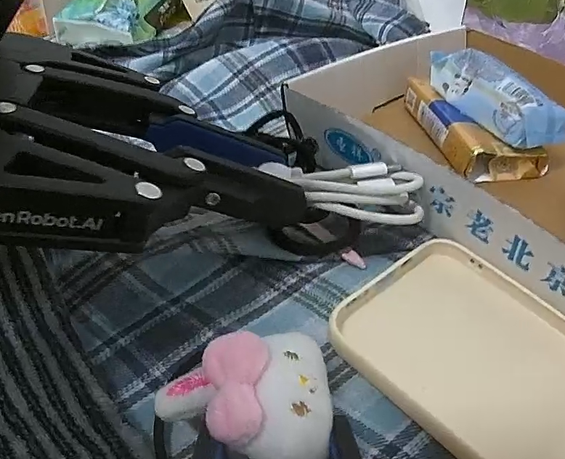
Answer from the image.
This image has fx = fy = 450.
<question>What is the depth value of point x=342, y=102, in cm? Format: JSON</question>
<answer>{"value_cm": 25.1}</answer>
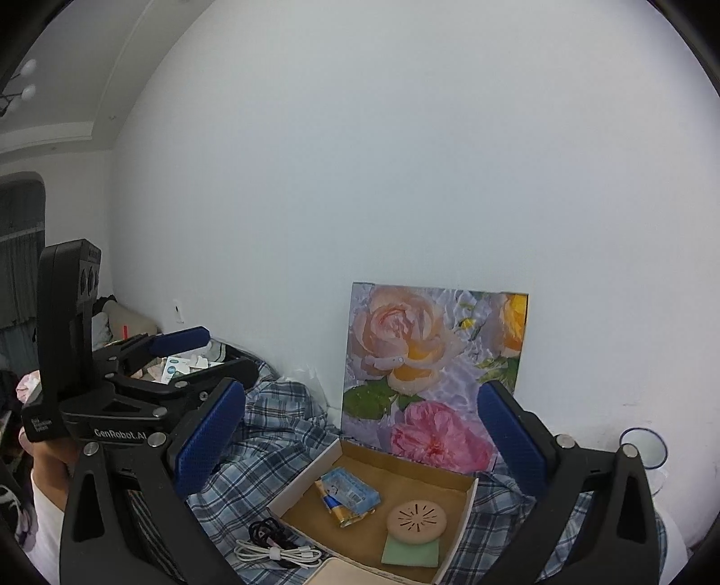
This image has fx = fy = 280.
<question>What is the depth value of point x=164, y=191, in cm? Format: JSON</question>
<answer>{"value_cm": 91.6}</answer>
